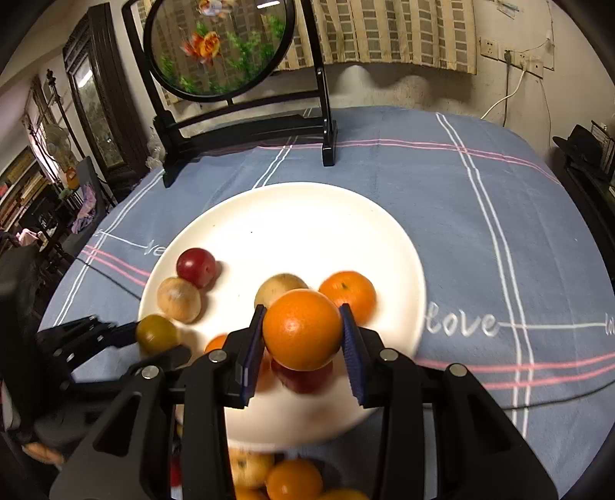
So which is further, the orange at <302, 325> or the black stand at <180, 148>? black stand
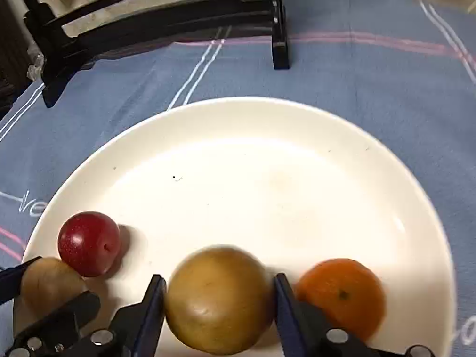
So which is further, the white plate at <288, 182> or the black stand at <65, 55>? black stand
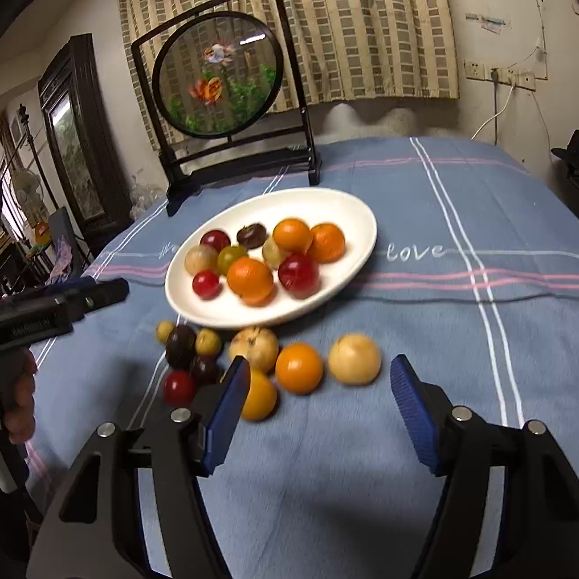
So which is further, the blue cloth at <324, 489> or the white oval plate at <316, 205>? white oval plate
